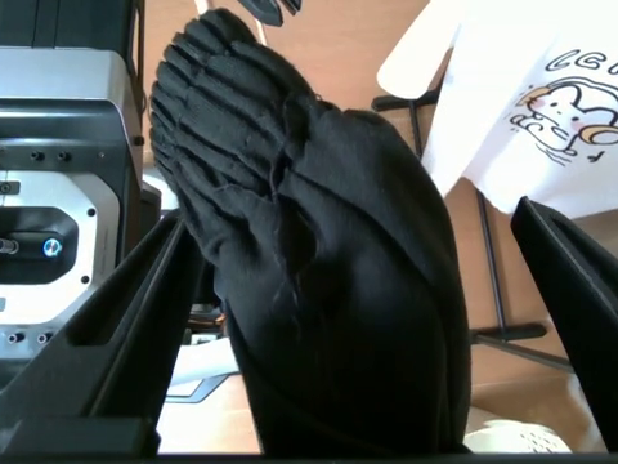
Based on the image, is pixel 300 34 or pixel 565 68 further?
pixel 300 34

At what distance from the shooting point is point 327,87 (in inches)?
53.60

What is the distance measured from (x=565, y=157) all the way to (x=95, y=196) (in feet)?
2.118

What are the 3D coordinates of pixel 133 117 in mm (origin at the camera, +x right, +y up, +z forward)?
(-181, 118, 437)

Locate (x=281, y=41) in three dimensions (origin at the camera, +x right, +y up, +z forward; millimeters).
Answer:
(-91, 633, 1380)

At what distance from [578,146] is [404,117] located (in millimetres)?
809

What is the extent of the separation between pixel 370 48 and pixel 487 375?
110.4 cm

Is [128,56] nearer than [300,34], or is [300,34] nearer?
[128,56]

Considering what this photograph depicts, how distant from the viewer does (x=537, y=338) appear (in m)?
1.184

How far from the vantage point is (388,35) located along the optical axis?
1.387 metres

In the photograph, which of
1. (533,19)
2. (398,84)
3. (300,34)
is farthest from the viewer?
(300,34)

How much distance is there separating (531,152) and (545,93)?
0.169 m

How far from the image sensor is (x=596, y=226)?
2.955 ft

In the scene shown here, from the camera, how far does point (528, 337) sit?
117.3cm

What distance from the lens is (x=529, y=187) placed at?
77.0 centimetres

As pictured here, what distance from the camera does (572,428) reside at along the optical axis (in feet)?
3.758

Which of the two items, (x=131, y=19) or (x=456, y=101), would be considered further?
(x=456, y=101)

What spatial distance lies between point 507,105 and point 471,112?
0.066m

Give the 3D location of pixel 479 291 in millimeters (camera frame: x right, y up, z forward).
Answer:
(513, -179, 1217)

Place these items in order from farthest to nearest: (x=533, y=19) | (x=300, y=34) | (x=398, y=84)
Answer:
(x=300, y=34), (x=398, y=84), (x=533, y=19)

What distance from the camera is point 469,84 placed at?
1.723 feet

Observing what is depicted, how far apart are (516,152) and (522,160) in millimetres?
20

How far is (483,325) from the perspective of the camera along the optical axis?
47.30 inches
